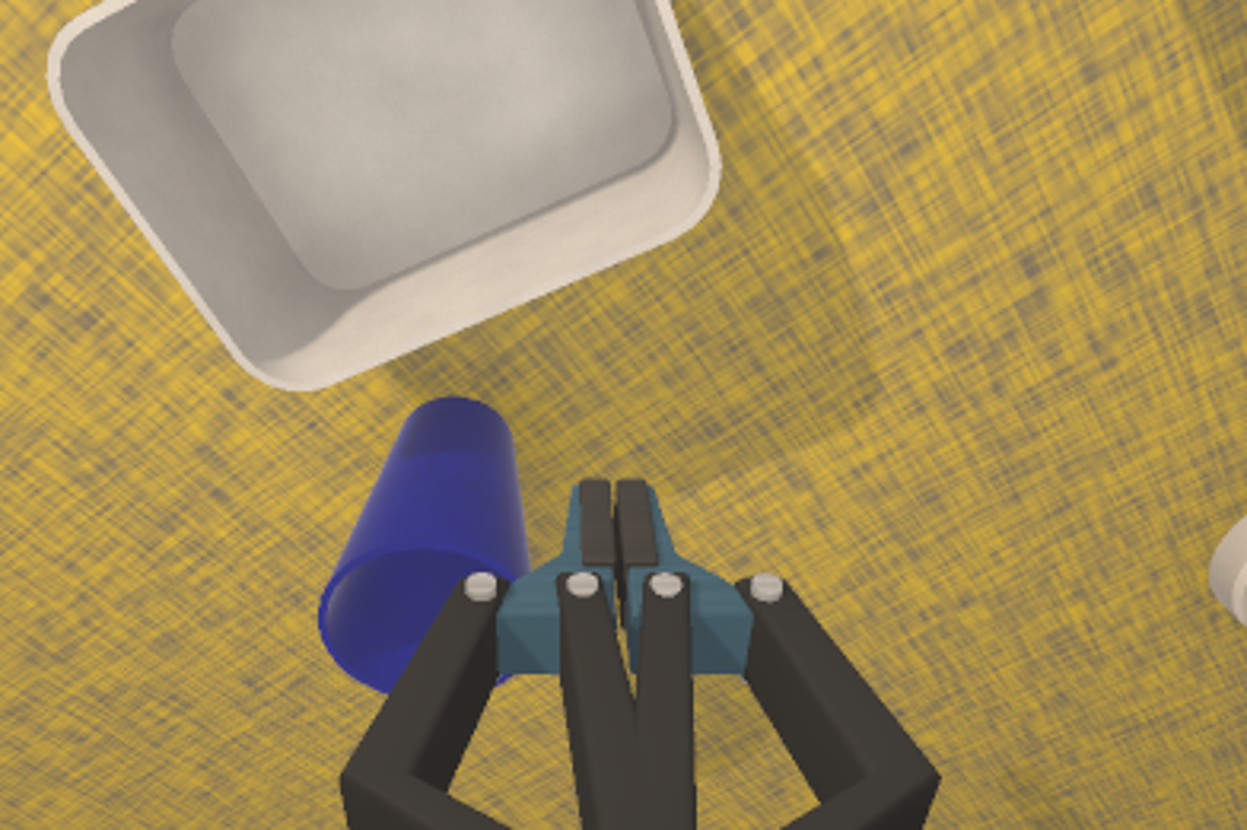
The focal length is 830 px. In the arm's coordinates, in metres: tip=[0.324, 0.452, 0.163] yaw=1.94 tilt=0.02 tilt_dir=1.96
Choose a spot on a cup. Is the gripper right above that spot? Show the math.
Cup: at (424, 507)
Going straight down, the gripper lands at: (581, 276)
Error right in the picture ≈ -0.052 m
Error up in the picture ≈ -0.080 m
Picture right, in the arm's axes = (cos(yaw), sin(yaw)) = (cos(1.94), sin(1.94)) = (-0.361, 0.933)
Picture up, in the arm's axes = (-sin(yaw), cos(yaw)) = (-0.933, -0.361)
Move = error right × picture right + error up × picture up = -0.052 × (-0.361, 0.933) + (-0.080) × (-0.933, -0.361) = (0.093, -0.020) m
New position = tip + move = (0.324, 0.452) + (0.093, -0.020) = (0.417, 0.432) m
Distance to move = √(0.093² + (-0.020)²) = 0.095 m
Lined up (within 0.02 m)? 0.095 ≥ 0.02, so no
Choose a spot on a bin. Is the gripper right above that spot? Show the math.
Bin: at (402, 93)
Going straight down, the gripper lands at: (581, 276)
Error right in the picture ≈ -0.062 m
Error up in the picture ≈ 0.039 m
Picture right, in the arm's axes = (cos(yaw), sin(yaw)) = (cos(1.94), sin(1.94)) = (-0.361, 0.933)
Picture up, in the arm's axes = (-sin(yaw), cos(yaw)) = (-0.933, -0.361)
Move = error right × picture right + error up × picture up = -0.062 × (-0.361, 0.933) + 0.039 × (-0.933, -0.361) = (-0.014, -0.072) m
New position = tip + move = (0.324, 0.452) + (-0.014, -0.072) = (0.310, 0.380) m
Distance to move = √((-0.014)² + (-0.072)²) = 0.073 m
Lined up (within 0.02 m)? 0.073 ≥ 0.02, so no
